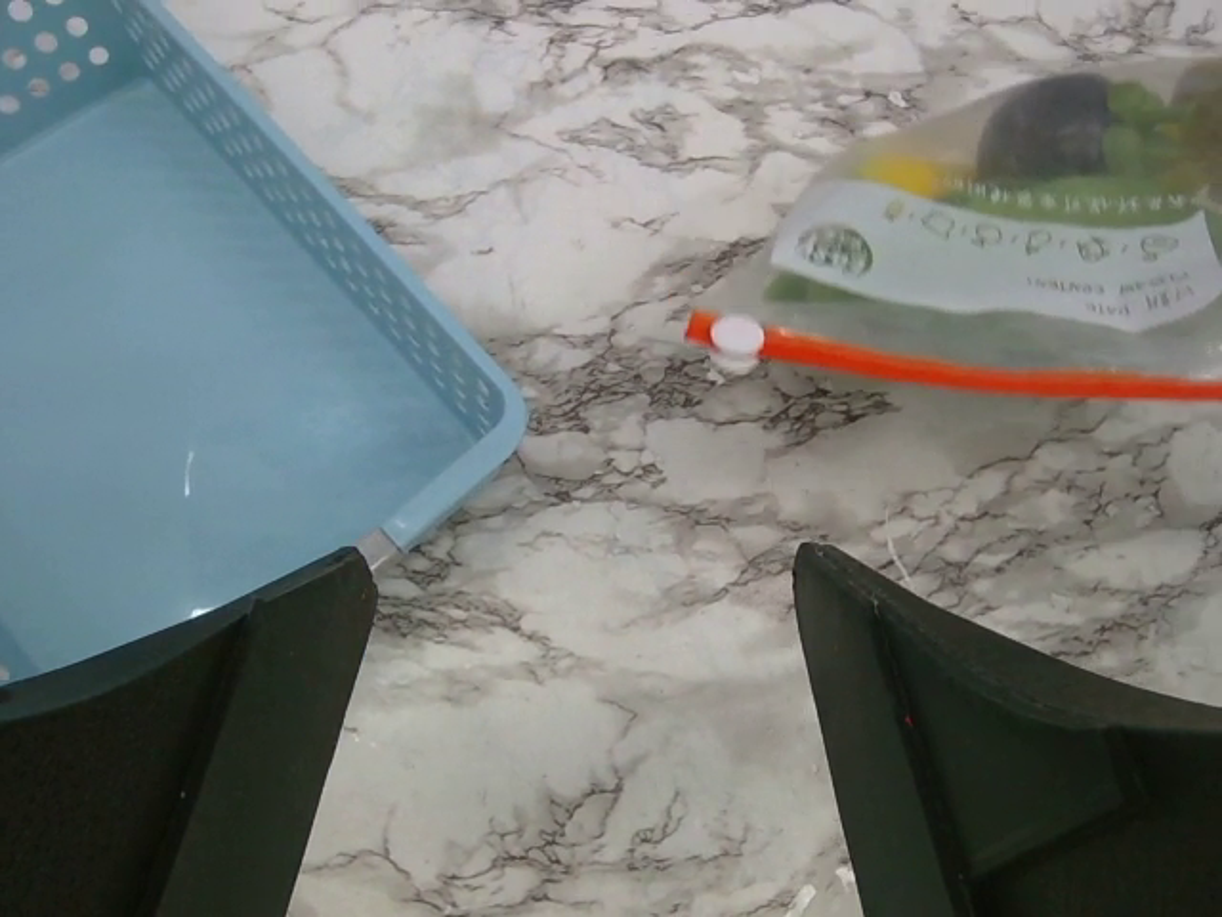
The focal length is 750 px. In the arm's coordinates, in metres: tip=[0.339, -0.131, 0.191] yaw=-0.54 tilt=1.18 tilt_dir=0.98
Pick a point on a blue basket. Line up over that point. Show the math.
Blue basket: at (239, 396)
Where the gripper would land: (555, 638)
Gap right in the image ≈ -0.140 m
Gap up in the image ≈ 0.104 m
Image right, in the arm's axes = (cos(yaw), sin(yaw)) = (cos(-0.54), sin(-0.54)) = (0.858, -0.514)
Image up, in the arm's axes = (-sin(yaw), cos(yaw)) = (0.514, 0.858)
Move = gap right · image right + gap up · image up = -0.140 · (0.858, -0.514) + 0.104 · (0.514, 0.858) = (-0.067, 0.161) m
Goal = tip + move = (0.339, -0.131) + (-0.067, 0.161) = (0.272, 0.030) m
Distance to move = √((-0.067)² + 0.161²) = 0.174 m
Already lined up (within 0.02 m)? 0.174 ≥ 0.02, so no
